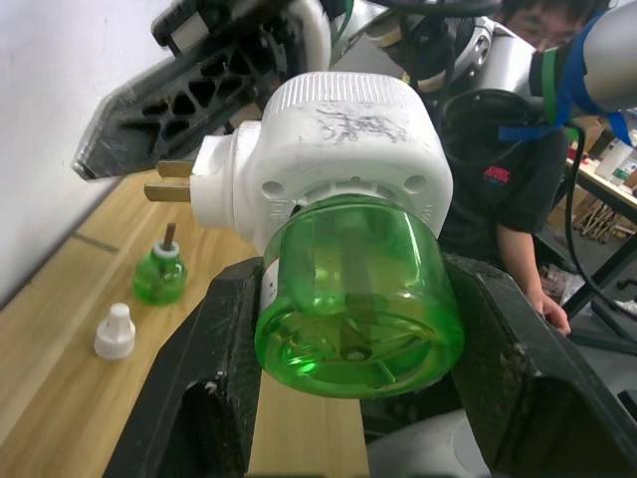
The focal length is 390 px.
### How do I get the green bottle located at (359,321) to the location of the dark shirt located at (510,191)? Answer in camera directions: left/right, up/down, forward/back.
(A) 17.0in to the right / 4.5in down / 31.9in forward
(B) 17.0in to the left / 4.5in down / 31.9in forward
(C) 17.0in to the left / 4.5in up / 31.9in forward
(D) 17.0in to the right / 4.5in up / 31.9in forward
(D) 17.0in to the right / 4.5in up / 31.9in forward

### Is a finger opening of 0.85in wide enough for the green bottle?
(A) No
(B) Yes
(A) No

